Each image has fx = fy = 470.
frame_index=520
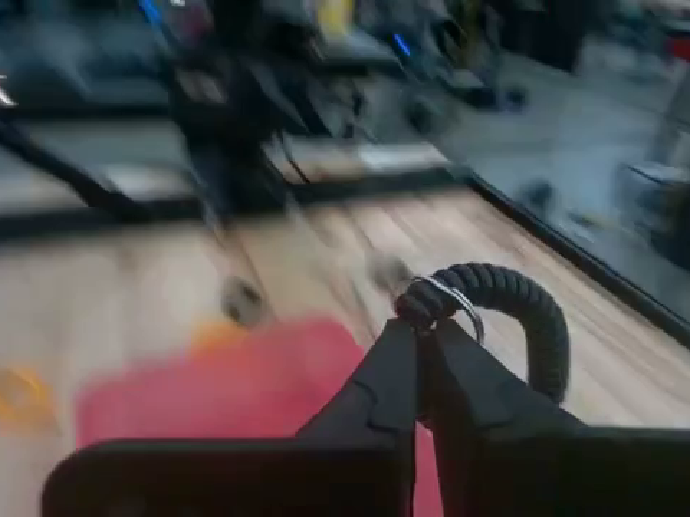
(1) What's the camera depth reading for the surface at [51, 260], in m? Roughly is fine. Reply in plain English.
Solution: Somewhere near 0.52 m.
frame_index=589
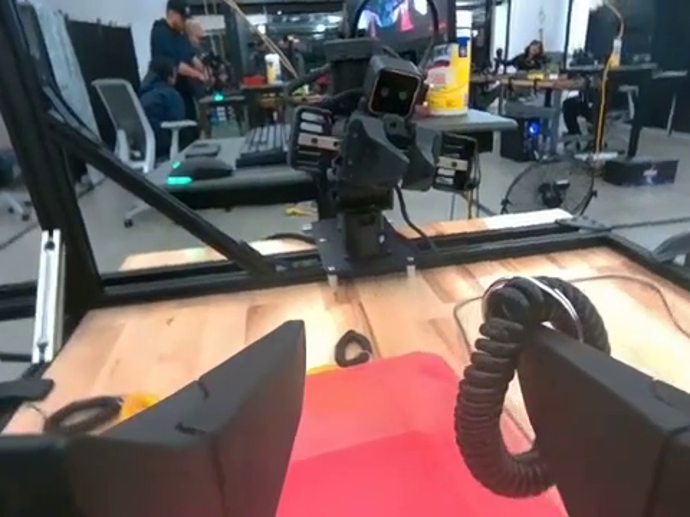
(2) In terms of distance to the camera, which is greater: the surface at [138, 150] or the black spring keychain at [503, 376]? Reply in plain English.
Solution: The surface at [138, 150] is further away.
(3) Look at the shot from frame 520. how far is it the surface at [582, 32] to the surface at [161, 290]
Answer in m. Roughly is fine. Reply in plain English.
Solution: I'd say 5.53 m.
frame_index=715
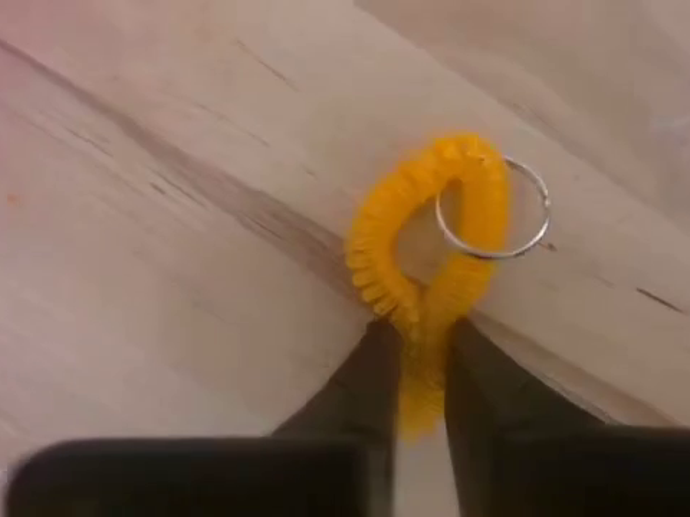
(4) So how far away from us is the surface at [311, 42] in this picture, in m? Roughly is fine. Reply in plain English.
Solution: Roughly 0.10 m from the viewpoint.
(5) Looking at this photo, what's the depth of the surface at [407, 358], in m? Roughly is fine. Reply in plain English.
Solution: It's 0.11 m away.
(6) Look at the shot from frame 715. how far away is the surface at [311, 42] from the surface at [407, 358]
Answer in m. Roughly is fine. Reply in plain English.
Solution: ~0.07 m
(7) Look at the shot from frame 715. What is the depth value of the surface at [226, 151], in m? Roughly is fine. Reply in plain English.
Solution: 0.10 m.
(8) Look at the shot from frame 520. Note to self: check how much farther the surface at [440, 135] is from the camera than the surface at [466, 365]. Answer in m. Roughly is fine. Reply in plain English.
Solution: Roughly 2.85 m.
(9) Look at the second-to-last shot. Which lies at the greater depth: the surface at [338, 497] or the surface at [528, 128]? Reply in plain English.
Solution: The farther one is the surface at [528, 128].
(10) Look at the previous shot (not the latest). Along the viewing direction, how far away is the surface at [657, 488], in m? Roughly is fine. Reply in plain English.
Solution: Around 0.06 m.
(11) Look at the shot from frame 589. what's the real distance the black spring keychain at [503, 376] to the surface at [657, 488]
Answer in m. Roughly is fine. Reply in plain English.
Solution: I'd say 0.05 m.
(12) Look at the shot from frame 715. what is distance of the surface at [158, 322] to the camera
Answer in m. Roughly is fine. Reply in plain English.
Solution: About 0.11 m.
